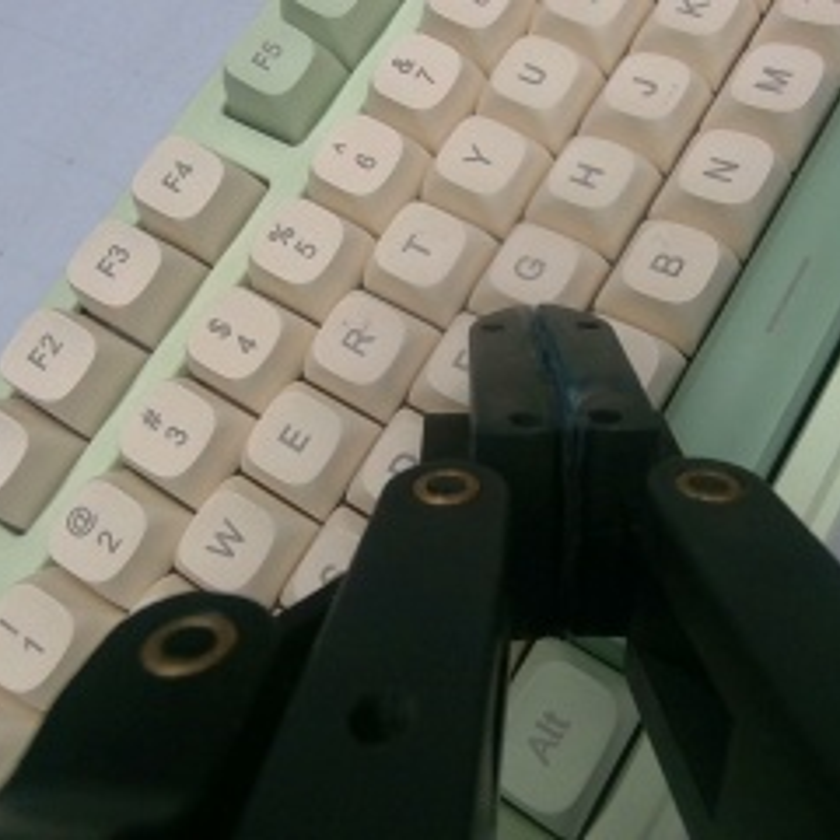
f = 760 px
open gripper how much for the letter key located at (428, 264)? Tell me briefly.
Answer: Around 1.9 centimeters across.
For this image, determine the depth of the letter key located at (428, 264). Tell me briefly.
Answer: Somewhere near 14.5 centimeters.
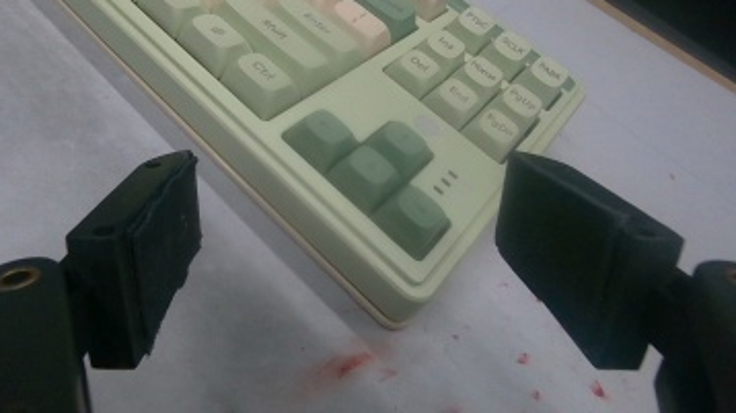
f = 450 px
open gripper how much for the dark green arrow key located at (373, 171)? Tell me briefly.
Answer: Around 1.6 centimeters across.
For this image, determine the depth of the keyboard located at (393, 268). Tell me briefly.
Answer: Somewhere near 12.8 centimeters.
